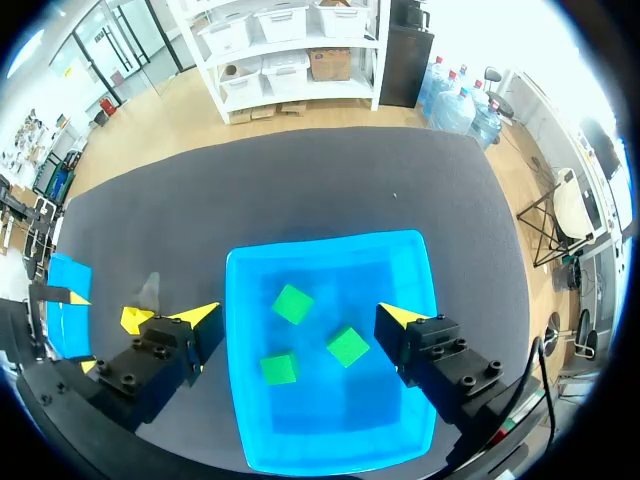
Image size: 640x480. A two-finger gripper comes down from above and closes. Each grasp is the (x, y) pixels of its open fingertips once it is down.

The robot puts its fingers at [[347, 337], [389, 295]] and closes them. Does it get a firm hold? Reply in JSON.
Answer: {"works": false, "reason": "finger_hits_object"}

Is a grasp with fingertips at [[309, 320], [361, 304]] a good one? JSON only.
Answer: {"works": false, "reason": "slips"}

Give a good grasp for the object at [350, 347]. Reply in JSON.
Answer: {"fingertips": [[326, 357], [364, 326]]}

